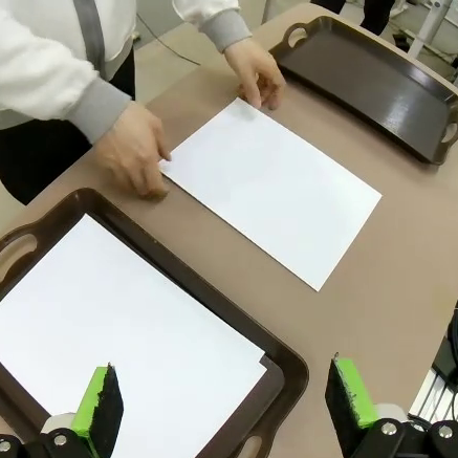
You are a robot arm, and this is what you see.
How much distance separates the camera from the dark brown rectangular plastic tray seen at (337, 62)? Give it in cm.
approximately 70.1 cm
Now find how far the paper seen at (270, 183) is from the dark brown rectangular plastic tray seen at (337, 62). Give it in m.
approximately 0.382 m
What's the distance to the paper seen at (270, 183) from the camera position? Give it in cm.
approximately 55.0 cm
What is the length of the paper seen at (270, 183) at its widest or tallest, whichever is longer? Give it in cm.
approximately 29.1 cm
